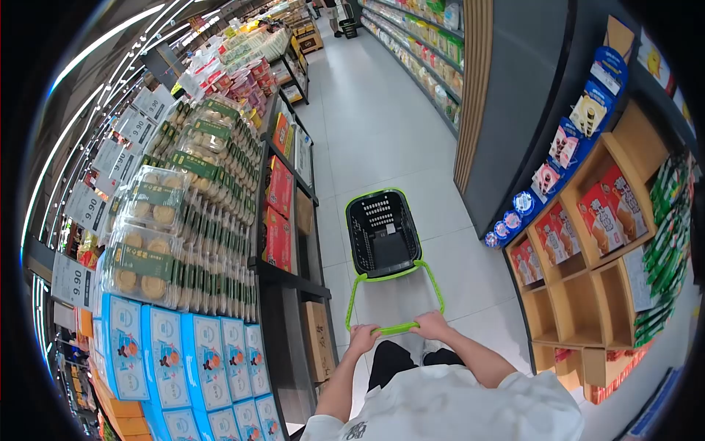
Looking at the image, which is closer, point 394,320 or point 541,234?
point 541,234

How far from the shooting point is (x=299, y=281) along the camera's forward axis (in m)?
1.28

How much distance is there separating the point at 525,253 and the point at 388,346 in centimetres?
102.2

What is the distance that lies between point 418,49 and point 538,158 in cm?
242.9

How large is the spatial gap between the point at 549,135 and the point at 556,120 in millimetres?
64

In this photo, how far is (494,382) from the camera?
0.38 metres

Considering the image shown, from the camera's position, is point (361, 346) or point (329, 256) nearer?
point (361, 346)

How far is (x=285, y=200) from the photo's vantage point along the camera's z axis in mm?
1426

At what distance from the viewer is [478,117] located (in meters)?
0.95

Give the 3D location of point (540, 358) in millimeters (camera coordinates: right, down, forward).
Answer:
(1259, 887, 1075)

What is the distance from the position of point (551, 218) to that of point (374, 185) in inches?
57.99

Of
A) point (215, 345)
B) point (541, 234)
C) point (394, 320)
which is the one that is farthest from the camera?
point (394, 320)

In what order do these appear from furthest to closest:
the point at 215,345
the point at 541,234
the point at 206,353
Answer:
1. the point at 541,234
2. the point at 215,345
3. the point at 206,353

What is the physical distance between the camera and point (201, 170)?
2.063 feet

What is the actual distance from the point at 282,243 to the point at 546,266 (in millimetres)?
1520

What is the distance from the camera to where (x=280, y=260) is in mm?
1171

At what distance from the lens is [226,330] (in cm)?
55.2

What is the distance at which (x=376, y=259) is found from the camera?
5.410ft

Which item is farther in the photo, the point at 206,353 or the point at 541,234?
the point at 541,234

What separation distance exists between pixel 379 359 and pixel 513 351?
3.870ft

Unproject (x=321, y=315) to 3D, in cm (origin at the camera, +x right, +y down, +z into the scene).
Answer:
(-29.5, 52.9, 139.8)

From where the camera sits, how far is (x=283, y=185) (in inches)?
55.39

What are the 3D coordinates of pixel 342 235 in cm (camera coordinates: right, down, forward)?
(-20.1, 0.0, 190.1)
